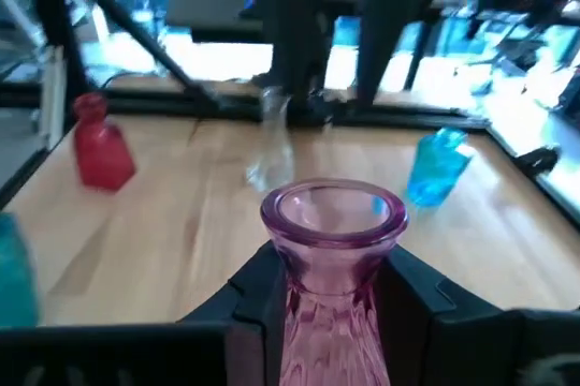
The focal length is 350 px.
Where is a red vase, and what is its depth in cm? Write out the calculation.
Location: (101, 150)
Opposite edges: (82, 96), (114, 191)
Size in pixels = sqrt((114 - 82)^2 + (191 - 96)^2) = 100 px
Physical size ≈ 11.9 cm
Depth = focal length * physical size / size in pixels = 350 * 11.9 / 100 = 41.6 cm
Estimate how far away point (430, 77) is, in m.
3.117
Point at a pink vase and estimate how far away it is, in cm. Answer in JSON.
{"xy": [335, 221], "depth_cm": 10.4}
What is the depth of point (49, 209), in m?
0.410
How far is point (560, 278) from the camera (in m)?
0.403
